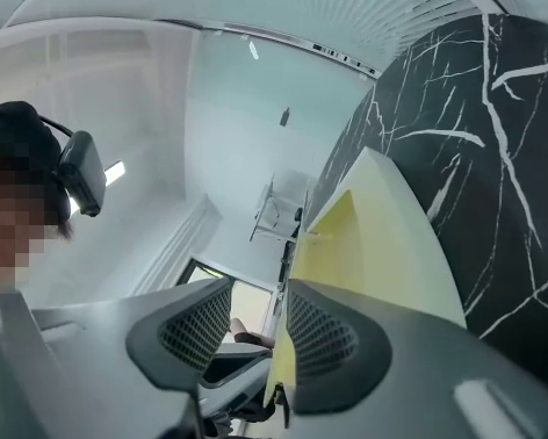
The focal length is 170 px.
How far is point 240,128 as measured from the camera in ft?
7.04

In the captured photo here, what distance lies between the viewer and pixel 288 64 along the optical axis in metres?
1.46

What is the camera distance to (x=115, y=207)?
243.8 cm

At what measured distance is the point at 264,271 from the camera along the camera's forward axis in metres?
3.34

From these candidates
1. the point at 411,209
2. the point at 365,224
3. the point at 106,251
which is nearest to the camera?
the point at 411,209

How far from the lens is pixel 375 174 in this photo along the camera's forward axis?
0.21 meters

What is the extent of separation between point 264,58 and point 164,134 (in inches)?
84.46

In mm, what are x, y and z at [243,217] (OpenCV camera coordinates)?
(-619, -30, 3514)

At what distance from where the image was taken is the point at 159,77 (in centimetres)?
181.6

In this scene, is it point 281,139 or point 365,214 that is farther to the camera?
point 281,139

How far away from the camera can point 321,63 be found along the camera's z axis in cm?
140.4

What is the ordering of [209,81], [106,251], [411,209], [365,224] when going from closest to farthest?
1. [411,209]
2. [365,224]
3. [209,81]
4. [106,251]

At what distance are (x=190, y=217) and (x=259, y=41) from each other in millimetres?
2849

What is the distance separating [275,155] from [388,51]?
1.96 m

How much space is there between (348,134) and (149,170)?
3.78 meters

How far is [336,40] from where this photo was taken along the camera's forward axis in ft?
1.90

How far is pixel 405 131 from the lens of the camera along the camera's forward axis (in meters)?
0.24

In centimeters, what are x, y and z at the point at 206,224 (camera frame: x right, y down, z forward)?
(-139.1, 12.7, 347.3)

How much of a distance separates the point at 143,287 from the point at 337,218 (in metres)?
2.81

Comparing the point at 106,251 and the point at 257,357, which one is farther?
the point at 106,251

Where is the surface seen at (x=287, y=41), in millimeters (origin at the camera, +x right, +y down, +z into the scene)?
(178, -1855, 1303)

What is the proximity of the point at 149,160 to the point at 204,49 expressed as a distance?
2.40 m

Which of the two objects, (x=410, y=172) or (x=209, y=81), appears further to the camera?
(x=209, y=81)
